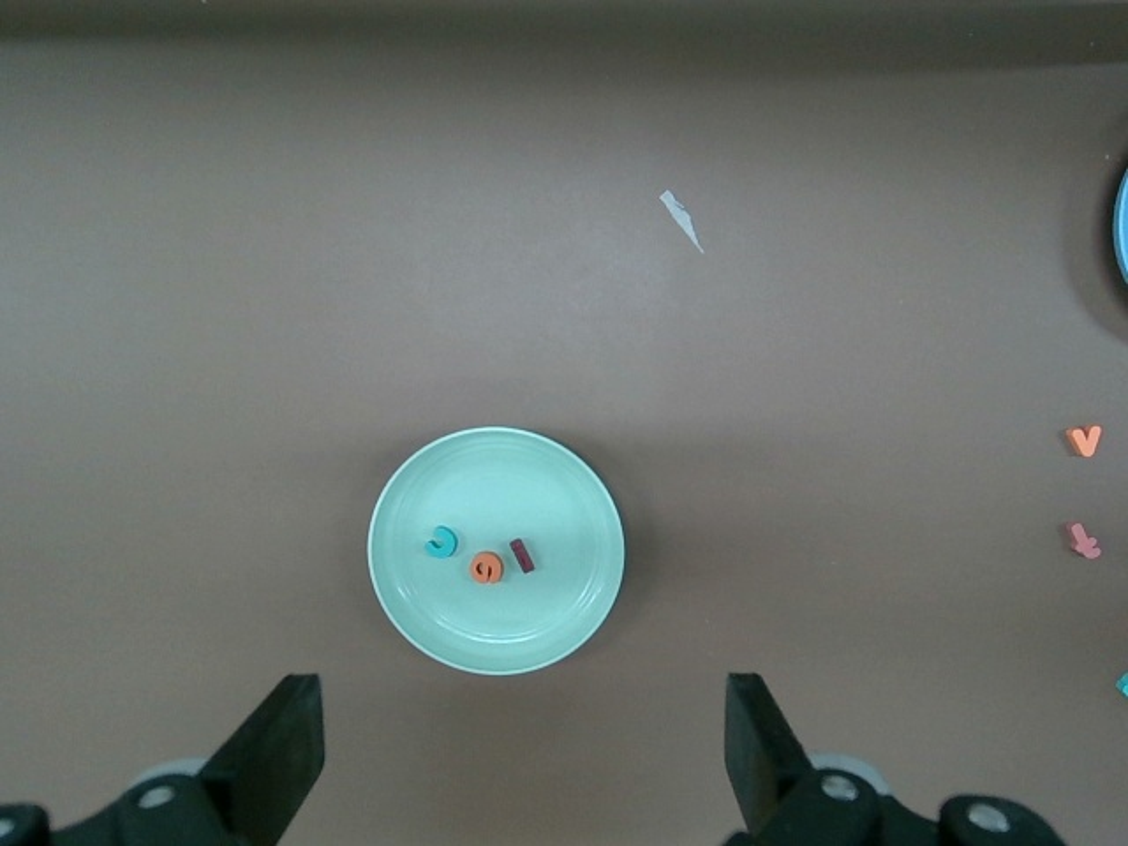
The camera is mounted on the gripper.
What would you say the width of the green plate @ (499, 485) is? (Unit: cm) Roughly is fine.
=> 20 centimeters.
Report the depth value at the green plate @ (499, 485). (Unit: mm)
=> 538 millimeters.
